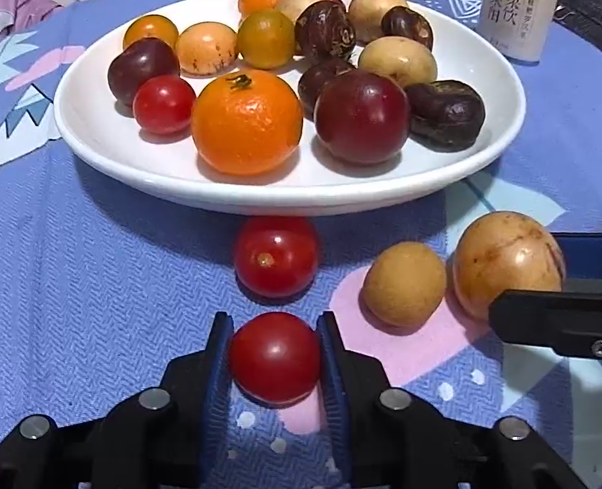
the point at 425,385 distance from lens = 12.1 centimetres.
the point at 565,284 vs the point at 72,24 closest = The point at 565,284.
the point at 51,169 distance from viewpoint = 18.5 centimetres.
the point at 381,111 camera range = 14.1 centimetres.
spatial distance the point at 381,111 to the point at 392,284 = 6.5 centimetres.
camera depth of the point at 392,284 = 12.2 centimetres.
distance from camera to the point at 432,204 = 17.1 centimetres.
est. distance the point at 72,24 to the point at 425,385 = 43.5 centimetres.
